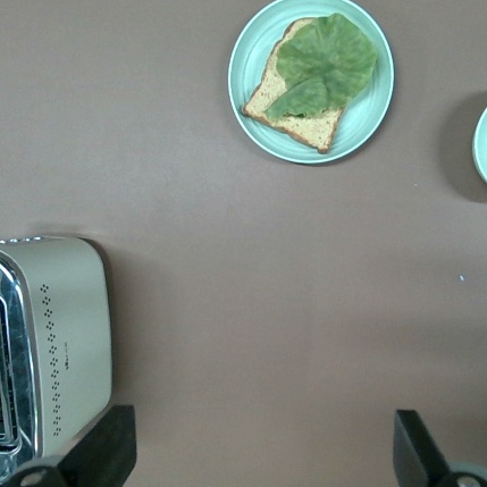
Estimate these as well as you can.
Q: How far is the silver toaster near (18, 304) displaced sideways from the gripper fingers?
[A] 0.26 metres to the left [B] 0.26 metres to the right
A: [A]
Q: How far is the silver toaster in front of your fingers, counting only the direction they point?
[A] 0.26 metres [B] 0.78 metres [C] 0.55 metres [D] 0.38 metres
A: [A]
